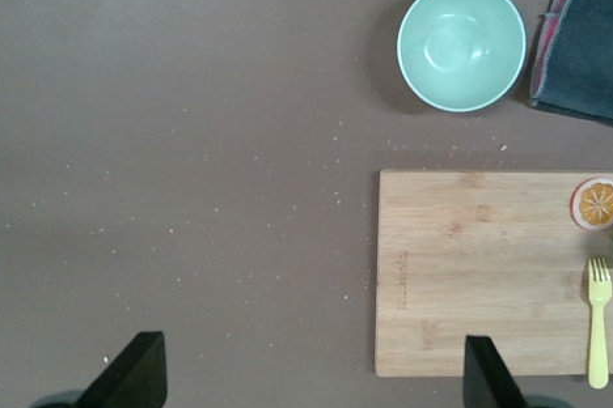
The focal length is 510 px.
Seen from the gripper's frame, the fingertips reach the green bowl at pixel (463, 45) by moving 12.3 centimetres to the right, 13.7 centimetres up and 35.6 centimetres forward.
